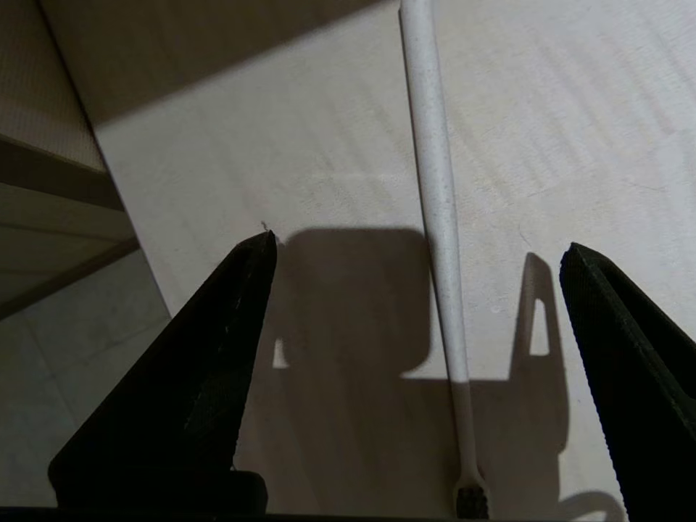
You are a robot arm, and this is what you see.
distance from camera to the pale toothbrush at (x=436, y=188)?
6.0 in.
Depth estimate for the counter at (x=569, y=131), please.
6.1 in.
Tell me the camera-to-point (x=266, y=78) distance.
6.1 in.
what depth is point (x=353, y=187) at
6.1 in.
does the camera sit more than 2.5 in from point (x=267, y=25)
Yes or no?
Yes.
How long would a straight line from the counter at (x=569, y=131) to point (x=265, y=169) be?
4.0 in.
